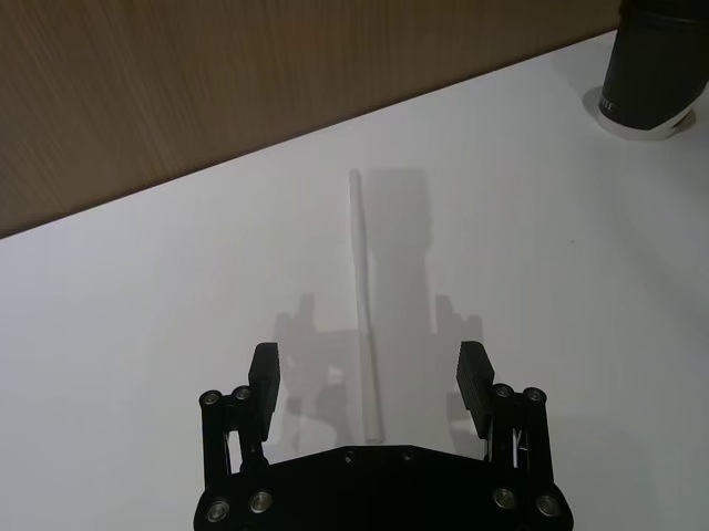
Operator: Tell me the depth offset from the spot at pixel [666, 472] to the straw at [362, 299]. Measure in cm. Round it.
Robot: roughly 7 centimeters
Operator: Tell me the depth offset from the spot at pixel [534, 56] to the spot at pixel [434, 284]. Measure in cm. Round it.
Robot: roughly -23 centimeters
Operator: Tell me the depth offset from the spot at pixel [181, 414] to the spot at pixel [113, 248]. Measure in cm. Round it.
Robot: roughly 8 centimeters
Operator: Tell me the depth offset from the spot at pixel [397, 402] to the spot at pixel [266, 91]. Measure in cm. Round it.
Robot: roughly 14 centimeters
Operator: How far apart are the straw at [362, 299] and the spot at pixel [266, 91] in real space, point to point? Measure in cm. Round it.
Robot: roughly 20 centimeters
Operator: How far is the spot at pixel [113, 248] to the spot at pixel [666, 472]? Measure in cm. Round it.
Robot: roughly 34 centimeters
